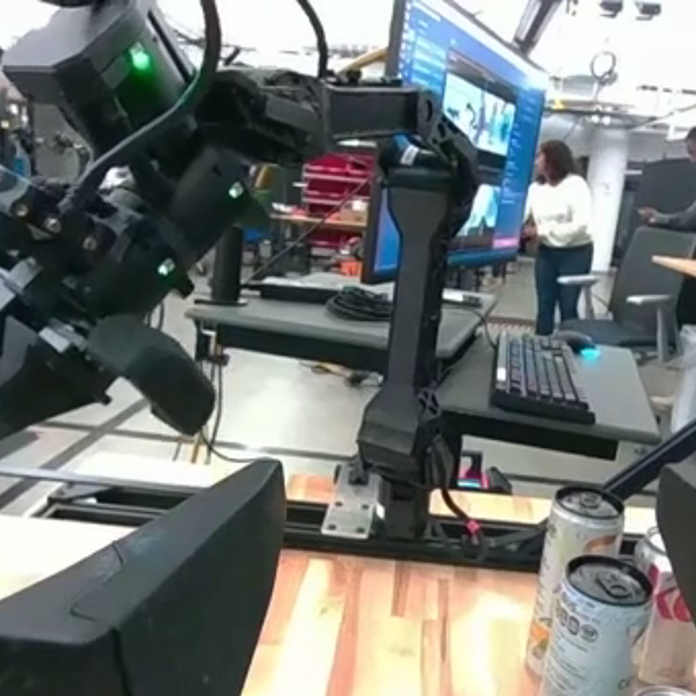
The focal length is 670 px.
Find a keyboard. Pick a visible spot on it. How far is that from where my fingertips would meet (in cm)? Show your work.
Where the fingertips would meet: at (474, 490), depth ≈ 11.0 cm
Keyboard: at (537, 387), depth ≈ 103.9 cm
Forward = object depth - fingertip depth = 103.9 - 11.0 = 92.9 cm
Right of the fingertips ≈ 18.4 cm
Down from the fingertips ≈ 0.2 cm
Distance = sqrt(forward^2 + right^2 + down^2) = sqrt(92.9^2 + 18.4^2 + 0.2^2) = 94.7 cm
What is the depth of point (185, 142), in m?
0.340
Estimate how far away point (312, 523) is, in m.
0.728
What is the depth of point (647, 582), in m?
0.416
